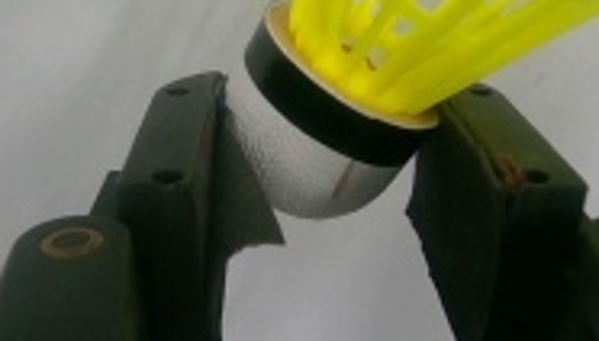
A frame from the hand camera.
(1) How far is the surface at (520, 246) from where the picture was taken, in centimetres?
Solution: Approx. 8.0 cm.
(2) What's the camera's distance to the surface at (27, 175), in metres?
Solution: Approx. 0.145 m.
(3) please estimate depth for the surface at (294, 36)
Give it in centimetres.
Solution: Approx. 9.2 cm.
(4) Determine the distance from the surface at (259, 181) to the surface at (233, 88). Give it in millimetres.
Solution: Approx. 14 mm.
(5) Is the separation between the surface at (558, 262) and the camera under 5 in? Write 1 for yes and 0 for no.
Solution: 1
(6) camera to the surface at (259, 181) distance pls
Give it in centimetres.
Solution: Approx. 9.8 cm.
